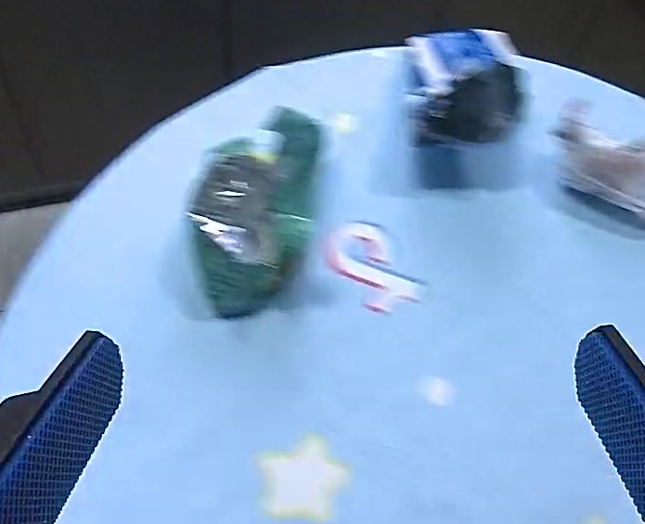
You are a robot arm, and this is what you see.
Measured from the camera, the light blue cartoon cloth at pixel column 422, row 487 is 237 mm away.
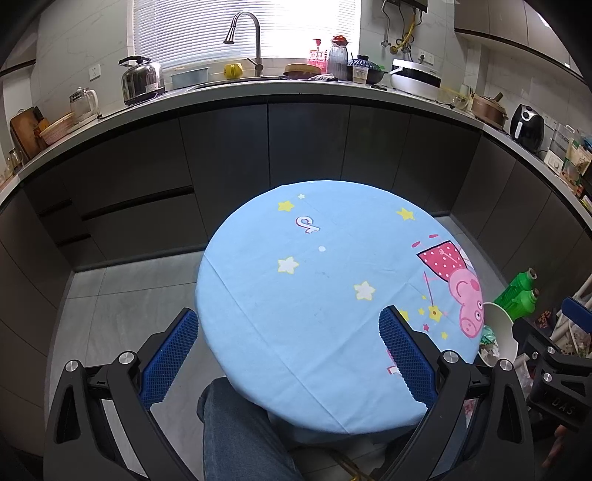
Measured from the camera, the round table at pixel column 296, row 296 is 349 mm away.
